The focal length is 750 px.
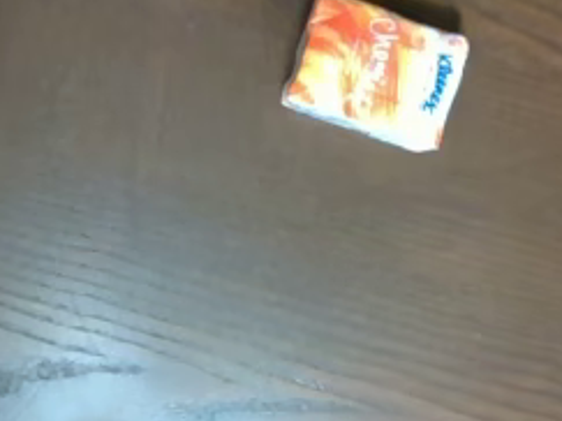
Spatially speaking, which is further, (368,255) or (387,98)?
(368,255)

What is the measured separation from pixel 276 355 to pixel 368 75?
0.143 meters

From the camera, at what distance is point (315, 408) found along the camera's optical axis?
37.6cm

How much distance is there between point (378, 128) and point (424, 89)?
0.027 meters

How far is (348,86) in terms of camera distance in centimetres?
33.2

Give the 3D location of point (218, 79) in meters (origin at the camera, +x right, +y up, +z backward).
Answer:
(-0.029, 0.062, -0.357)

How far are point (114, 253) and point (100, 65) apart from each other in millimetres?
88

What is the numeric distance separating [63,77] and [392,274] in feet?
0.597

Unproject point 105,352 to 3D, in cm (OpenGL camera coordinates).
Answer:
(-8.3, -6.7, -36.6)

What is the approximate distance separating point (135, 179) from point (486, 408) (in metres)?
0.210

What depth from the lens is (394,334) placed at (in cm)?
37.5

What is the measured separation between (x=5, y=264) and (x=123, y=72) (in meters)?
0.104

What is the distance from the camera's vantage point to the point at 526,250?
376mm

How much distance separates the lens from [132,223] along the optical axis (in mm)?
361

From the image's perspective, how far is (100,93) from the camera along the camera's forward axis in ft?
1.163

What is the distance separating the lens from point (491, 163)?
370 mm

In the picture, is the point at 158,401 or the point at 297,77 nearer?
the point at 297,77

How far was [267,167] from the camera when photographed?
0.363m

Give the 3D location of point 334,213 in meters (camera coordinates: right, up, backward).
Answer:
(0.027, -0.001, -0.367)

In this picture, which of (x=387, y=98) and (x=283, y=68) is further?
(x=283, y=68)

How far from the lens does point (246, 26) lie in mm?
356
